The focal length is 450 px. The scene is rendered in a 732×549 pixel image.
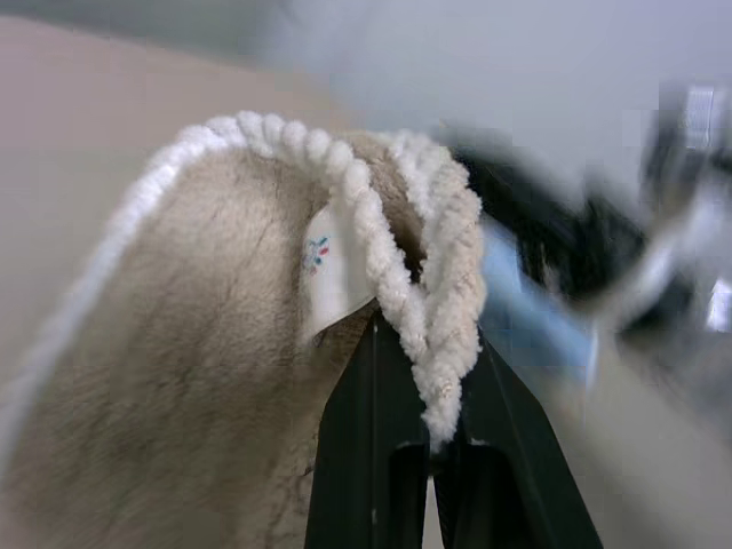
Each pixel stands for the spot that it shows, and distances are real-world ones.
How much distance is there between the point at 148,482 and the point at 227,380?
0.026 meters

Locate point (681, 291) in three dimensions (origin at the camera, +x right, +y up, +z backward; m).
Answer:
(0.143, -0.007, -0.204)

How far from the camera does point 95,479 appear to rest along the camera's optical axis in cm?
9.1

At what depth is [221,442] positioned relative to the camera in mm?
98

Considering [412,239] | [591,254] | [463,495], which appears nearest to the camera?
[463,495]

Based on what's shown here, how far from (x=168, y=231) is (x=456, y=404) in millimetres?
80

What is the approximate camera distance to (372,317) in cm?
7.4

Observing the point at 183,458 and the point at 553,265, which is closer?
the point at 183,458

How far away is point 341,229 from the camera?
0.093 m

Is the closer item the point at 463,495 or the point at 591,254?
the point at 463,495

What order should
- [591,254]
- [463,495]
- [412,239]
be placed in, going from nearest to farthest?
[463,495], [412,239], [591,254]

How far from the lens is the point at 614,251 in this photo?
0.200 meters

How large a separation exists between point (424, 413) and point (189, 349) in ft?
0.200

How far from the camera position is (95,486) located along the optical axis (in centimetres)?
9.1

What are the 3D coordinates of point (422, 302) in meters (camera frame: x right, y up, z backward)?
(0.009, -0.004, -0.073)

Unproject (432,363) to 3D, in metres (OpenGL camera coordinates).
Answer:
(0.010, -0.013, -0.066)

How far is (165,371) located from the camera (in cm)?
9.8

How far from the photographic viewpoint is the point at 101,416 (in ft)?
0.302

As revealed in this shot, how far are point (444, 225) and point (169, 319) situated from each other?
6.4 centimetres

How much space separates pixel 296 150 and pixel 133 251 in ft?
0.146

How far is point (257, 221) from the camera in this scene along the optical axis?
0.372 ft

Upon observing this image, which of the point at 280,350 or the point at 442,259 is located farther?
the point at 280,350

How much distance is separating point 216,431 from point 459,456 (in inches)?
2.33
